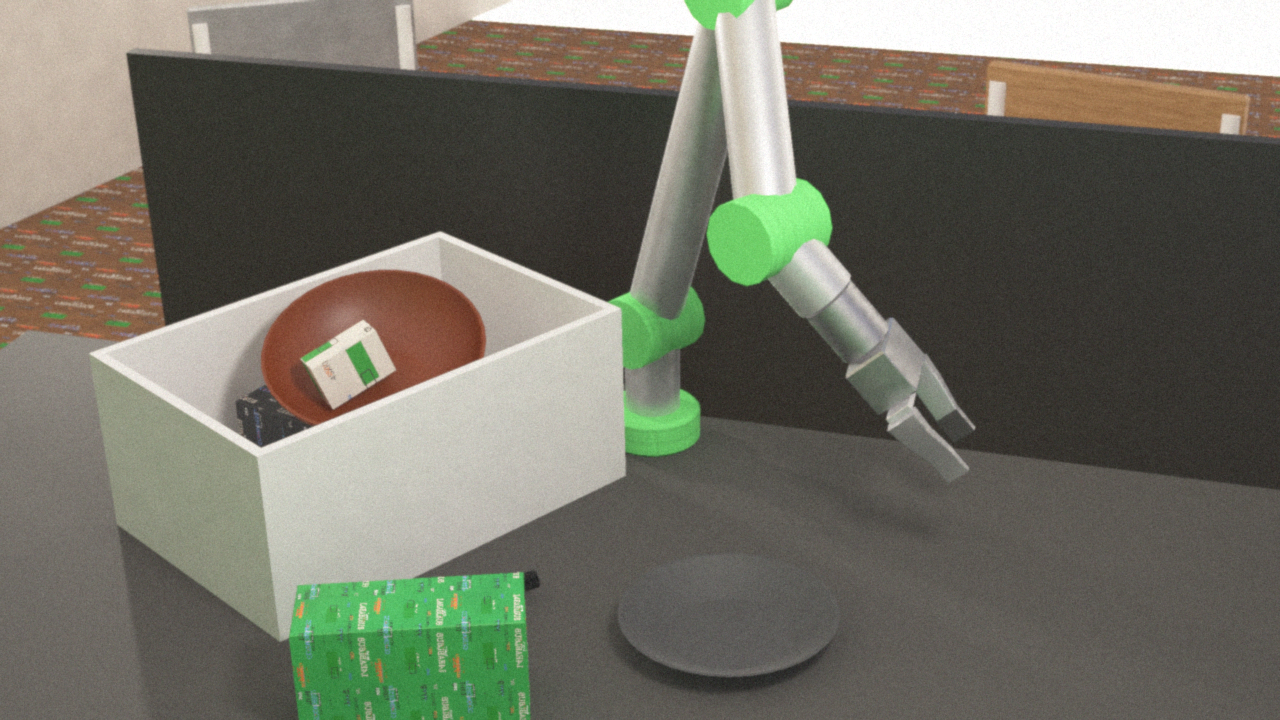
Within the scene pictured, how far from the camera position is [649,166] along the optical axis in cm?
207.7

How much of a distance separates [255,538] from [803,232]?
0.495 metres

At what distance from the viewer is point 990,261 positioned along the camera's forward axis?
2004 millimetres

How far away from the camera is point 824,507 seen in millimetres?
1702

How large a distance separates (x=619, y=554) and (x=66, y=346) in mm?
741

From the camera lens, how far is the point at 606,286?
2158 mm

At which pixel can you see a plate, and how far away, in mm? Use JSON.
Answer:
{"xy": [728, 614], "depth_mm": 1544}

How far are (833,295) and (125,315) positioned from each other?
10.297 ft

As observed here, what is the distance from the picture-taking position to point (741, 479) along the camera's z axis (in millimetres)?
1750

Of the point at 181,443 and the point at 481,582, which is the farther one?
the point at 181,443

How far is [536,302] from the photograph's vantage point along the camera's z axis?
1760 mm

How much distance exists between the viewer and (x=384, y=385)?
1684 millimetres

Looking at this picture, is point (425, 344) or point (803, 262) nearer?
point (803, 262)

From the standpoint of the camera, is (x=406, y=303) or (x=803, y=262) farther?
(x=406, y=303)

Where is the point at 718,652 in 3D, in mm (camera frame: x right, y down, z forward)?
(62, 230, 1496)

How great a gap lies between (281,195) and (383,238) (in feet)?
0.440

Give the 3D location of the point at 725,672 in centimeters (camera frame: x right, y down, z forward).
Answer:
(6.6, 24.1, 146.5)

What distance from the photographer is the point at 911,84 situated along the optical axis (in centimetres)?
574.5
